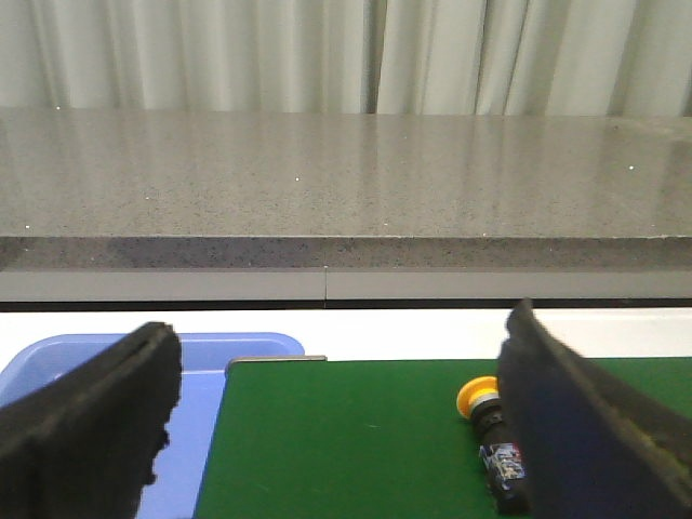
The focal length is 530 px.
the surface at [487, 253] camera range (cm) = 59.5
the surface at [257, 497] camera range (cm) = 31.1
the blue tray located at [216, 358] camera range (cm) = 51.2
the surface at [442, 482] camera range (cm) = 32.3
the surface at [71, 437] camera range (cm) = 7.5
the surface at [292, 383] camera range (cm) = 40.1
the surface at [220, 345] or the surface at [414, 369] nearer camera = surface at [414, 369]
